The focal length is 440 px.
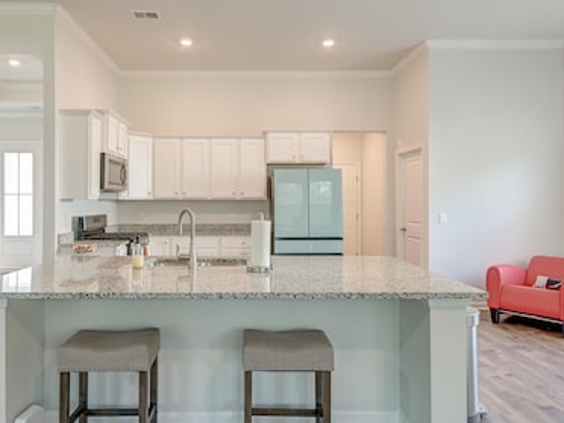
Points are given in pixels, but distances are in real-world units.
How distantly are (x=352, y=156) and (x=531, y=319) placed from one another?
376cm

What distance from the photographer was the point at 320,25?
4.47 metres

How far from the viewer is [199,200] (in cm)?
604

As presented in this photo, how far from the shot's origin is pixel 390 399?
2.60 m

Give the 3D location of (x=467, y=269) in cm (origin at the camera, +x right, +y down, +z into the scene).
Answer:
(212, 65, 529)

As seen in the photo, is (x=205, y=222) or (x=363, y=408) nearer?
(x=363, y=408)

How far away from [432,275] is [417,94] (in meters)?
3.54

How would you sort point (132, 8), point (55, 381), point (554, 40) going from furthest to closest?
point (554, 40), point (132, 8), point (55, 381)

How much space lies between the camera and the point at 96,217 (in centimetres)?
499

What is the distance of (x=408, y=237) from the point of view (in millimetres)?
5880

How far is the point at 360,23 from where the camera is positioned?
4.46 meters

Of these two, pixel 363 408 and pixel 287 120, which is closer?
pixel 363 408

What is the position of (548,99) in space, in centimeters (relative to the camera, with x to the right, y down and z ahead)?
(306, -131, 529)

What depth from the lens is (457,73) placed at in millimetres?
5197

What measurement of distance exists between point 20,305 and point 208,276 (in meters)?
0.94

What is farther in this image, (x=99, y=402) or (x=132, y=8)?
(x=132, y=8)

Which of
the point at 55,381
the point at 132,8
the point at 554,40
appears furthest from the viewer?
the point at 554,40

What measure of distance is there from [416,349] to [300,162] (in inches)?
148

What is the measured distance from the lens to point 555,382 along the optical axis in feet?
11.0

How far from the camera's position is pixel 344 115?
6142 mm

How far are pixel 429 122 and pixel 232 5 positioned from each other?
2.63 metres

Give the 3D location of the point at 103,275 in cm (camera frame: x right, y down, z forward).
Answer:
(-98, 35, 237)

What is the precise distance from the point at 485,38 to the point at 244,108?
303 cm
